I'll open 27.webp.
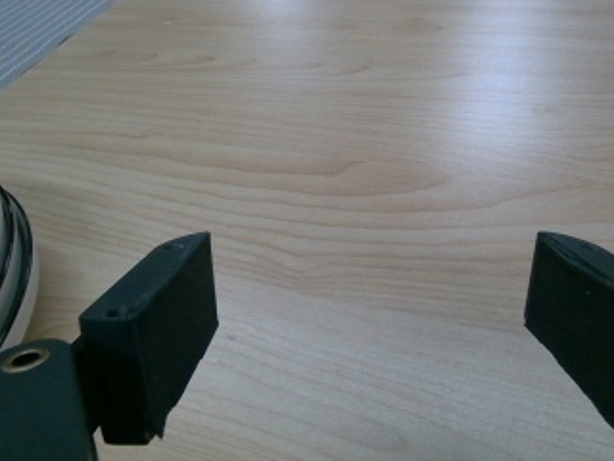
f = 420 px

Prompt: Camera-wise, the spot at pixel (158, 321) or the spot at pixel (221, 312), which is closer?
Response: The spot at pixel (158, 321).

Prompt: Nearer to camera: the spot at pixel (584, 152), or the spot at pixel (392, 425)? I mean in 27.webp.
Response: The spot at pixel (392, 425).

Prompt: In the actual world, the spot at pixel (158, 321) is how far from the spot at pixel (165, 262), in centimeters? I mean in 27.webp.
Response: 1.4 centimeters.

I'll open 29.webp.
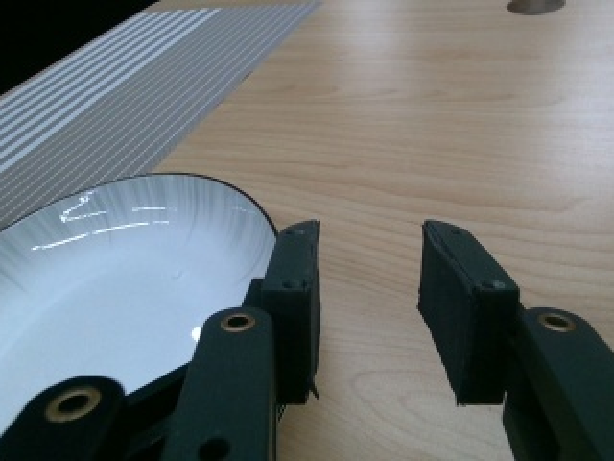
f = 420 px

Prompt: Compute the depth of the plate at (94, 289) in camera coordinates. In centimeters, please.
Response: 21.2 centimeters.

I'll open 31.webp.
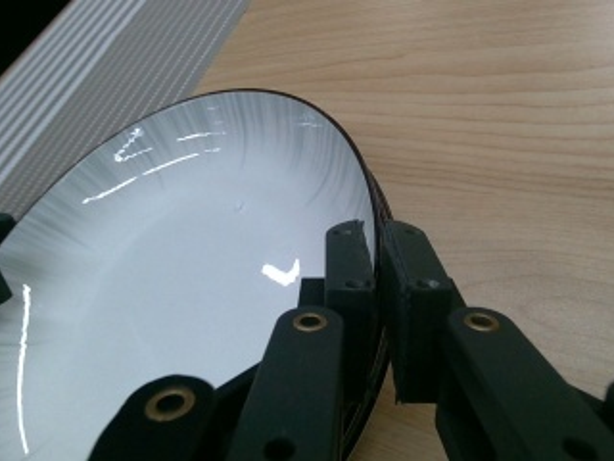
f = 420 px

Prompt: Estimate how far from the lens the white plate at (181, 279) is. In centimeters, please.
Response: 18.7 centimeters.

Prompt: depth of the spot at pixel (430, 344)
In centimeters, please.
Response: 7.4 centimeters.

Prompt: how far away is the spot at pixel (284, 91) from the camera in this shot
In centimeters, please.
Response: 25.1 centimeters.

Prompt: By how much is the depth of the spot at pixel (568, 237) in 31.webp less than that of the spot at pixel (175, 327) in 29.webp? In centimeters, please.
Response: 4.6 centimeters.

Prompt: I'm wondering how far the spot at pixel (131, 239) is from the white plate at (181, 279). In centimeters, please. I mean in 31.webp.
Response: 3.8 centimeters.

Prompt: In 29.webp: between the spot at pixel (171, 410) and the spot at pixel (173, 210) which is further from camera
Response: The spot at pixel (173, 210).

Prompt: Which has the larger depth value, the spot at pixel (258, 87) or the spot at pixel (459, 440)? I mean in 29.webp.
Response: The spot at pixel (258, 87).

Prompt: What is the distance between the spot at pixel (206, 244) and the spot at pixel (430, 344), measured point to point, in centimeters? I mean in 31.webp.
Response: 13.3 centimeters.

